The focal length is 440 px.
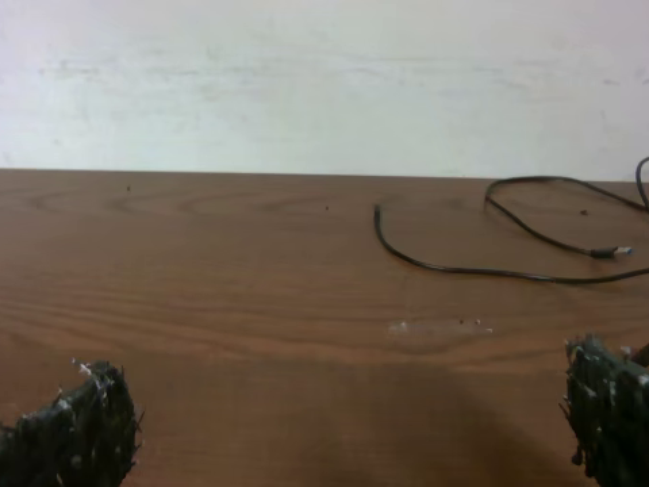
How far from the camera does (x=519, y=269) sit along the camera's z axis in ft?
1.360

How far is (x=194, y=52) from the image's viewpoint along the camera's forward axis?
21.95 inches

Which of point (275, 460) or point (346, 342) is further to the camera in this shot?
point (346, 342)

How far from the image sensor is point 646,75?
51.2cm

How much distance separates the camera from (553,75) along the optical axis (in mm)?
524

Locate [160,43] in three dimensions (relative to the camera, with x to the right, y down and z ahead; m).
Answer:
(-0.208, -0.253, 0.558)

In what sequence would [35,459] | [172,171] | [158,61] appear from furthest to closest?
[172,171]
[158,61]
[35,459]

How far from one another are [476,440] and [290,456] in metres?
0.114

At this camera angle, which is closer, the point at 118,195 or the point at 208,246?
the point at 208,246

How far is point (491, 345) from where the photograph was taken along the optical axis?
1.093ft

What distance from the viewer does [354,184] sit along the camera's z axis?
1.935ft

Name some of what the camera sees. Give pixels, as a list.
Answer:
- cables [542, 276]

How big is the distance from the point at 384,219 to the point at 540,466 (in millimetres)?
303

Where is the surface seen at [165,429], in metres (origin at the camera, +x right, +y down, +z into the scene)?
(-0.101, 0.118, 0.280)

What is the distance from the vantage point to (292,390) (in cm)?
30.4

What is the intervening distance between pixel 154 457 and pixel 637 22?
0.638 meters

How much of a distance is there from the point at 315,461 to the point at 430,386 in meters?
0.095

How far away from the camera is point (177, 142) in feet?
2.032
